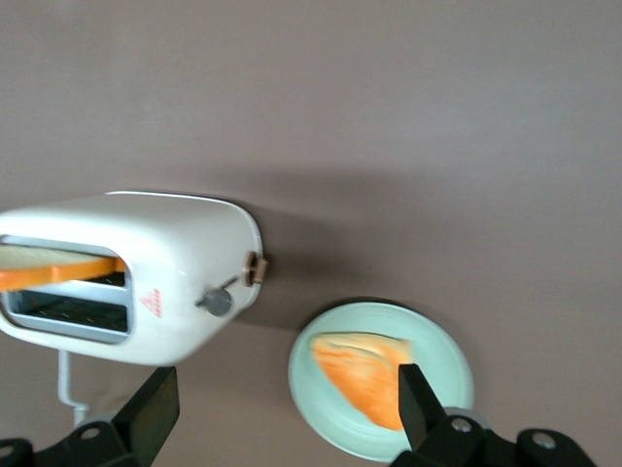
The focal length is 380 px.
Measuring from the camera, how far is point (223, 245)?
35.2cm

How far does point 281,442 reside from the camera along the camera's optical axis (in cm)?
49.4

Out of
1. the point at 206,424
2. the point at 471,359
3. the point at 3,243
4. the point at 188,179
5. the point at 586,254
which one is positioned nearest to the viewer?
the point at 3,243

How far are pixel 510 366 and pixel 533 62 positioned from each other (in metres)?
0.31

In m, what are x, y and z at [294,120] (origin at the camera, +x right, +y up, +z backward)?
(-0.022, 0.124, -0.408)

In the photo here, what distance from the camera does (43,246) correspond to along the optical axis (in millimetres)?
321

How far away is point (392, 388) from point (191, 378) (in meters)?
0.27

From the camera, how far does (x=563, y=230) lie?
1.208 feet

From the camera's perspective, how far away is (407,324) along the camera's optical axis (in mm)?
415

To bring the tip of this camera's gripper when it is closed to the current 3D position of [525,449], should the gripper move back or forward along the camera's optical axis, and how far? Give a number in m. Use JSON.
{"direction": "back", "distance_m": 0.066}

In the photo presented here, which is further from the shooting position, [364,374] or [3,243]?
[364,374]

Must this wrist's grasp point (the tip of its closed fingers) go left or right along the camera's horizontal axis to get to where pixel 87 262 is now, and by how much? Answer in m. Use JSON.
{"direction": "left", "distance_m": 0.171}

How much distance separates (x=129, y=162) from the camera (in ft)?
1.52

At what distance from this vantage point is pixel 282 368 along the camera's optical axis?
0.47 metres

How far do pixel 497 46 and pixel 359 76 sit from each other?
13.2 cm

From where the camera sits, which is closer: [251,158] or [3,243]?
[3,243]

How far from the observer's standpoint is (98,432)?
0.310 ft

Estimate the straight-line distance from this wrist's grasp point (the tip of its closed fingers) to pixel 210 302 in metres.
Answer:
0.18

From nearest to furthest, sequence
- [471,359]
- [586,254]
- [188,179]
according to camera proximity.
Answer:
[586,254]
[471,359]
[188,179]

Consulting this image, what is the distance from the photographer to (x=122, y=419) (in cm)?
10.5

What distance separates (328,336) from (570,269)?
0.26m

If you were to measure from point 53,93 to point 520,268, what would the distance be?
59.1cm

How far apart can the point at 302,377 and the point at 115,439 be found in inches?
15.04

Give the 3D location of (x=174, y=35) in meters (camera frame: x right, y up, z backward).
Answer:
(-0.160, 0.226, -0.421)

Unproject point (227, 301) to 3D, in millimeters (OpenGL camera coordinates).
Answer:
(-73, -56, -312)

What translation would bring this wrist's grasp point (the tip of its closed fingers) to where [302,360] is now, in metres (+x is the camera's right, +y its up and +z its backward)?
(-0.005, -0.098, -0.293)

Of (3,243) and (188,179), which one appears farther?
(188,179)
